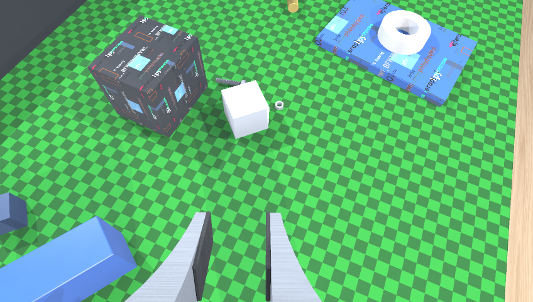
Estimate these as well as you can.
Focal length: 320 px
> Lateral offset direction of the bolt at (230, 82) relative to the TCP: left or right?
left
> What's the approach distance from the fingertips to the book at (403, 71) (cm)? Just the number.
31
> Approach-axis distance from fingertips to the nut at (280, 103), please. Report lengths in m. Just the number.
0.28
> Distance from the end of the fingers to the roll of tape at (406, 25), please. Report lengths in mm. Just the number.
422
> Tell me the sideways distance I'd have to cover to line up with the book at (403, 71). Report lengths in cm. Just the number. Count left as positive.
-19
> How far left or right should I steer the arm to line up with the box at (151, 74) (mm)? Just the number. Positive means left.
+99
